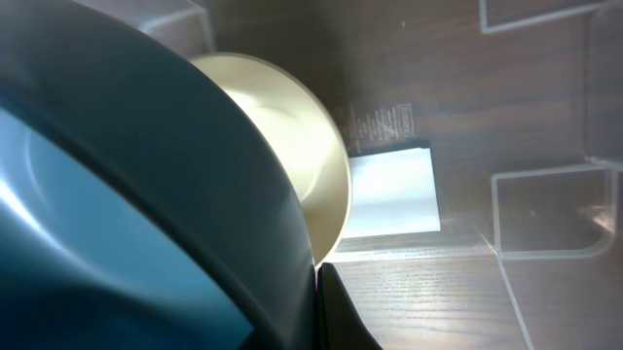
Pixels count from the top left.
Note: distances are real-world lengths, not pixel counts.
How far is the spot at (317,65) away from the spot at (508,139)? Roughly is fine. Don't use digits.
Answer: Six inches
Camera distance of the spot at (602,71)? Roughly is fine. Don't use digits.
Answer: Eight inches
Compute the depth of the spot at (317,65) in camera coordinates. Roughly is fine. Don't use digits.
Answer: Ten inches
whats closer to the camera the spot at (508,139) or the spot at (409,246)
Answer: The spot at (508,139)
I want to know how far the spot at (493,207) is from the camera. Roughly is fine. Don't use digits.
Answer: Ten inches
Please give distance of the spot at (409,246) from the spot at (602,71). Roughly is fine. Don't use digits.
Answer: Seven inches
